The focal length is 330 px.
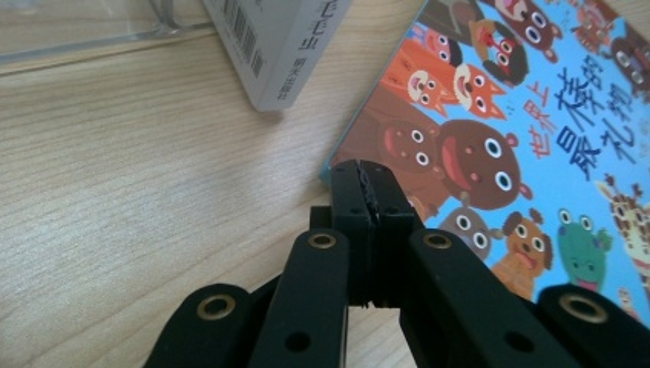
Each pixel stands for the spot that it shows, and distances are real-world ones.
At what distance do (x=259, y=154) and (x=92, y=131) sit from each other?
0.184 ft

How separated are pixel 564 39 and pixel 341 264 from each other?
0.912 ft

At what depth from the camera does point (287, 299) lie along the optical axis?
2.23 inches

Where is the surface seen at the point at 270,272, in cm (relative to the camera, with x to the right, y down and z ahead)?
(-1.9, 3.1, 11.7)

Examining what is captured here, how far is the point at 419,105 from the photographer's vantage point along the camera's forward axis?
0.17 metres

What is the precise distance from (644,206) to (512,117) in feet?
0.35

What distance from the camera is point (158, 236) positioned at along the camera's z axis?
0.352ft

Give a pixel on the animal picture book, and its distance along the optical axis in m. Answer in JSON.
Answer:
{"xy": [520, 138], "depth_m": 0.186}

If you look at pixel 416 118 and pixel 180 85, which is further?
pixel 416 118

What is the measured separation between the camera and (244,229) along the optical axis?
0.389 feet

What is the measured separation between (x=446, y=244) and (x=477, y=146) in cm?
11.7

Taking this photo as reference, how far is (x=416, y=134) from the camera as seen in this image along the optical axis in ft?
0.53

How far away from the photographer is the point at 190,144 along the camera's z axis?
0.396ft

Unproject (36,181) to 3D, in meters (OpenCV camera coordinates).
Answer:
(-0.087, -0.001, 0.100)

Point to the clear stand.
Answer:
[92,42]

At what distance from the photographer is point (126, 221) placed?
10.5cm

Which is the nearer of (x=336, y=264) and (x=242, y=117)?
(x=336, y=264)

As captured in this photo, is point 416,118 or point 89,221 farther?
point 416,118

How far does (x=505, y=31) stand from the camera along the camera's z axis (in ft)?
0.71

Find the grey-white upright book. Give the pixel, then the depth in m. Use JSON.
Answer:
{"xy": [279, 46], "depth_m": 0.099}
